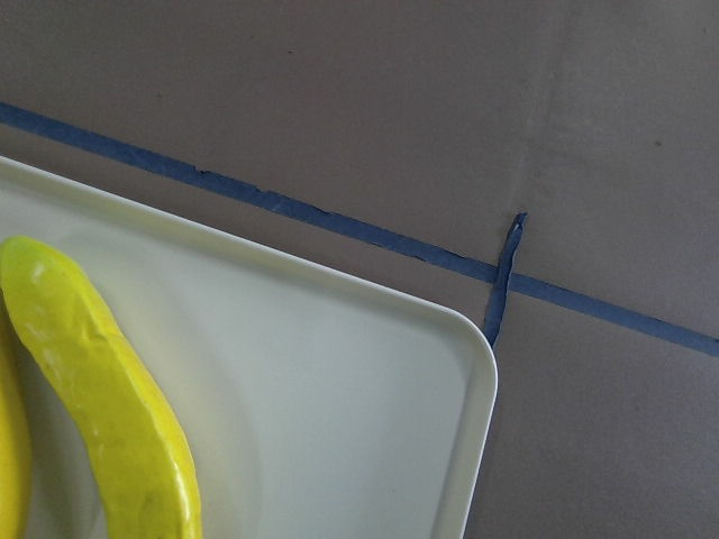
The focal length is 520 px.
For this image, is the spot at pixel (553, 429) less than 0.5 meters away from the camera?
Yes

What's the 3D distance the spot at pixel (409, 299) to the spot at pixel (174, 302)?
It's about 112 millimeters.

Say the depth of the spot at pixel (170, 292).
About 246 millimeters.

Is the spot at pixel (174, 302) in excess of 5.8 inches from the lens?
Yes

